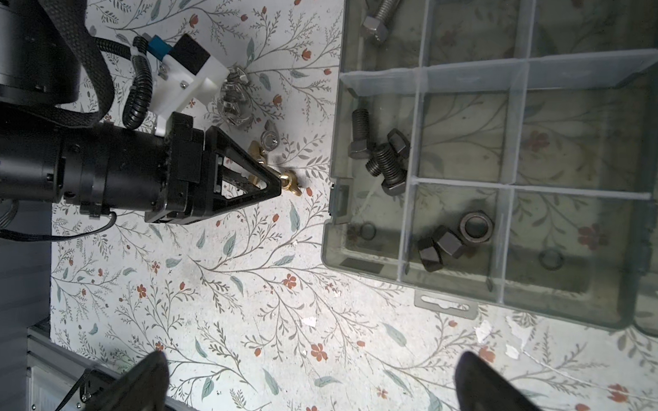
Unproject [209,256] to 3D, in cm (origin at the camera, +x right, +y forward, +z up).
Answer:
(-14.9, 35.5, -6.0)

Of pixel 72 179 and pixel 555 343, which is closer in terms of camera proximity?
pixel 72 179

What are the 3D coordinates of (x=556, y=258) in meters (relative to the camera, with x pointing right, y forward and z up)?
(0.171, 0.229, -0.037)

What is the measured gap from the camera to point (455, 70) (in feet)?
0.663

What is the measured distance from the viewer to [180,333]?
376 mm

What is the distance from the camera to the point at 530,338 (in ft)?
0.777

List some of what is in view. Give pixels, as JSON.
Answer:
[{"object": "organiser box", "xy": [361, 258]}]

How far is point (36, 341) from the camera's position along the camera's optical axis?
0.517m

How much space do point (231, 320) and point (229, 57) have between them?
0.295 m

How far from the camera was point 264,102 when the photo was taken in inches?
12.64

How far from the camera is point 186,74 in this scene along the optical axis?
232 millimetres

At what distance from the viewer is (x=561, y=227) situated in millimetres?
228

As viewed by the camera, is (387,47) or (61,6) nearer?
(61,6)

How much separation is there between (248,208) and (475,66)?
0.822ft

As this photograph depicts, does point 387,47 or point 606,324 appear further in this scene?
point 387,47

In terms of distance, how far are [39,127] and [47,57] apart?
0.043 m

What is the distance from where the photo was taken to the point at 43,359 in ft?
1.669

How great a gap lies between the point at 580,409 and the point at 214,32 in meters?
0.485
